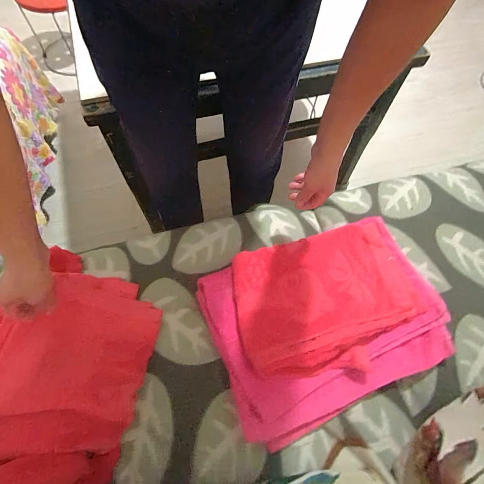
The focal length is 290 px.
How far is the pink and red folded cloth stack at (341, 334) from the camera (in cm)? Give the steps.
Endpoints: (237, 410), (443, 300)
Physical size: about 42.4 cm
Apparent size = sqrt((443 - 237)^2 + (410 - 300)^2) = 234 px
Distance = focal length * physical size / apparent size = 290 * 42.4 / 234 = 52.5 cm
